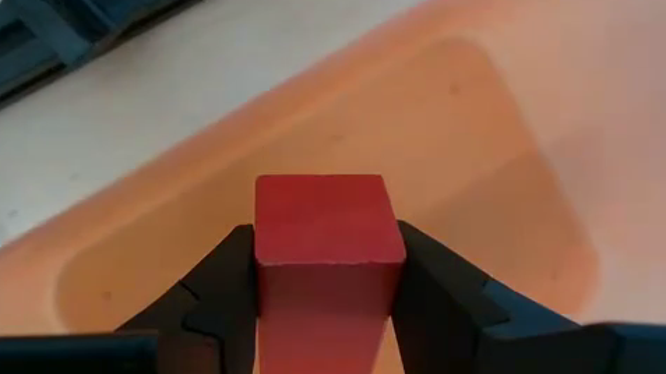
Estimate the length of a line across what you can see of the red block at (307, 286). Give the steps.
True size ≈ 2.7 cm
Opposite edges: (258, 288), (395, 285)
Size in the image = √((395 - 258)² + (288 - 285)²) = 137 px
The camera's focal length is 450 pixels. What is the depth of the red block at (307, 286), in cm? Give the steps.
Depth = focal length × true size / size in the image = 450 × 2.7 / 137 = 8.9 cm
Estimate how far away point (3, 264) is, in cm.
14.2
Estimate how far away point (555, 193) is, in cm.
15.3
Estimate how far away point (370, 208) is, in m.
0.095
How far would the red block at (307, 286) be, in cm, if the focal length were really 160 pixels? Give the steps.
Depth = focal length × true size / size in the image = 160 × 2.7 / 137 = 3.2 cm
